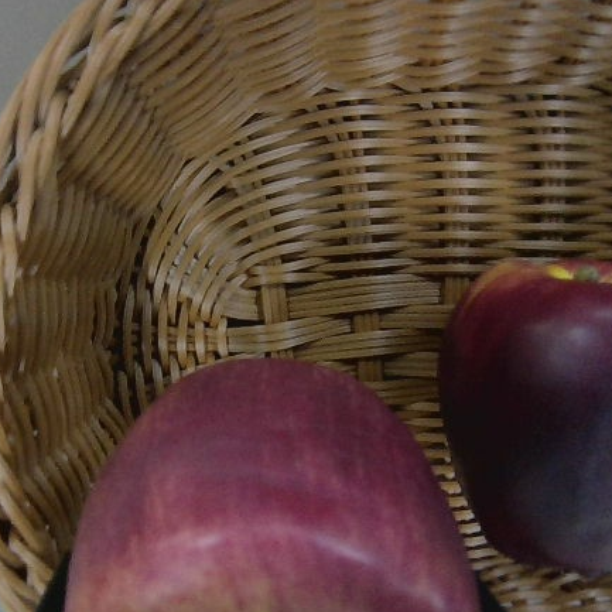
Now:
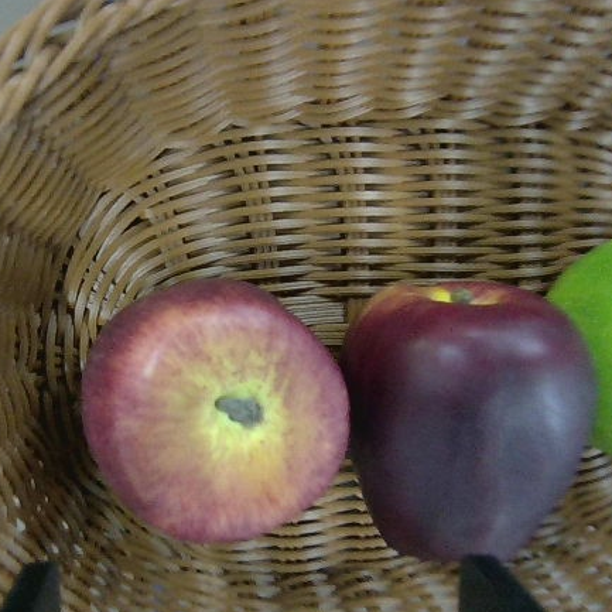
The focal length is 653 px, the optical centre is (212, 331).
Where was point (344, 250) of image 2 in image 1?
[442, 225]
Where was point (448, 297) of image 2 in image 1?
[572, 275]
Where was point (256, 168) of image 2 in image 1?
[351, 135]
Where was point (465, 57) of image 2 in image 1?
[587, 14]
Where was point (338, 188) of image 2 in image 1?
[437, 158]
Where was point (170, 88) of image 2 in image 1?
[269, 43]
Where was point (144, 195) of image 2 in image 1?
[231, 163]
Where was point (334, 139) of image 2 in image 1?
[434, 105]
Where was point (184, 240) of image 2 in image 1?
[271, 212]
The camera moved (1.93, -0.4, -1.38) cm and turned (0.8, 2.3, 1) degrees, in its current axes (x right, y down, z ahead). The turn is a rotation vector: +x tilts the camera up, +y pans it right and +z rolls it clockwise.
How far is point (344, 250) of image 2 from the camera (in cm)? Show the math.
Match in image 1: (442, 225)
Lens distortion: small
Corrected for the turn = (442, 225) rotated by (-0.8, -2.3, -1) degrees = (411, 232)
Disparity in x = 411 − 344 = 67 px
Pixels from centre = 411 − 212 = 199 px
Depth = (focal length × move right − pixels from centre × move ahead) / disparity = (653 × 1.93 − 199 × (-1.38)) / 67 = (1260.29 − (-274.62)) / 67 = 1534.91 / 67 = 22.9 cm
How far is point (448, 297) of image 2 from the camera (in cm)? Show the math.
Match in image 1: (572, 275)
Lens distortion: small
Corrected for the turn = (572, 275) rotated by (-0.8, -2.3, -1) degrees = (537, 279)
Disparity in x = 537 − 448 = 89 px
Pixels from centre = 537 − 212 = 325 px
Depth = (focal length × move right − pixels from centre × move ahead) / disparity = (653 × 1.93 − 325 × (-1.38)) / 89 = (1260.29 − (-448.5)) / 89 = 1708.79 / 89 = 19.2 cm
